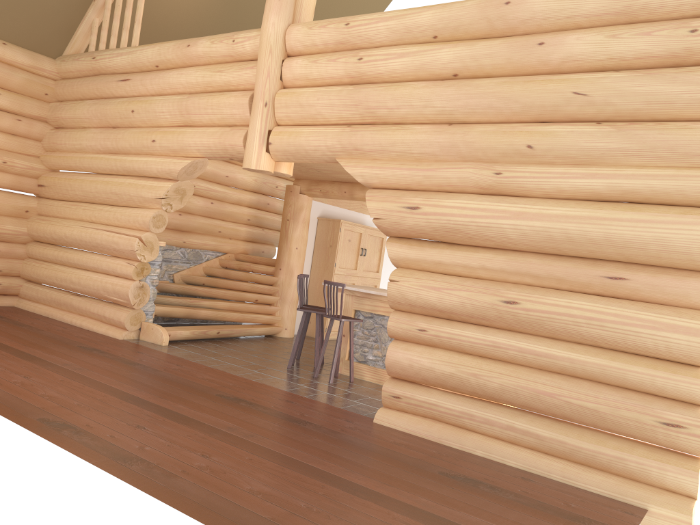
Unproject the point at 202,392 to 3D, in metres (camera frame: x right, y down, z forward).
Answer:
(-1.58, 1.40, 6.50)

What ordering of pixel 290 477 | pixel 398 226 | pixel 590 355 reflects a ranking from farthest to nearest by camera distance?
1. pixel 398 226
2. pixel 590 355
3. pixel 290 477

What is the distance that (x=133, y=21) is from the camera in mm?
10964

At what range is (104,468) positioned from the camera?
4.09m

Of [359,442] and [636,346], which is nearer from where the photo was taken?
[636,346]

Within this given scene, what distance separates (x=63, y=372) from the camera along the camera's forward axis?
6.52 meters

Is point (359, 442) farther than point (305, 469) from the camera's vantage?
Yes

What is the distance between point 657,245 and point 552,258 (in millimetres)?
917

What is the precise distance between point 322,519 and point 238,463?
1.03 m

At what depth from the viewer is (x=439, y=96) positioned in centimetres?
626

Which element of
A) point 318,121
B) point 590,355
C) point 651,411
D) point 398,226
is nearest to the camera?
point 651,411

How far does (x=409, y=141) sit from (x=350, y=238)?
6059mm

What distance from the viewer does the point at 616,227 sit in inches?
202

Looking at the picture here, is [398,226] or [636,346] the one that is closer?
[636,346]

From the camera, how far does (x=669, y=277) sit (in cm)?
503

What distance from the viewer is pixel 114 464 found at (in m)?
4.19

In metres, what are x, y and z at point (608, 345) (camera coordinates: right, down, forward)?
(2.22, 0.72, 5.22)

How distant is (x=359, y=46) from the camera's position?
279 inches

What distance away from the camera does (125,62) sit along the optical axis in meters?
9.52

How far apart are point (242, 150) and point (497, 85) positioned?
3.46 metres

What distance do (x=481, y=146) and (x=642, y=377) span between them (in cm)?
256

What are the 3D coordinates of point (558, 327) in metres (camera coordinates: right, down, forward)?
(1.86, 0.57, 5.39)

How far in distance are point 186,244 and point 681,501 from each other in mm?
8856
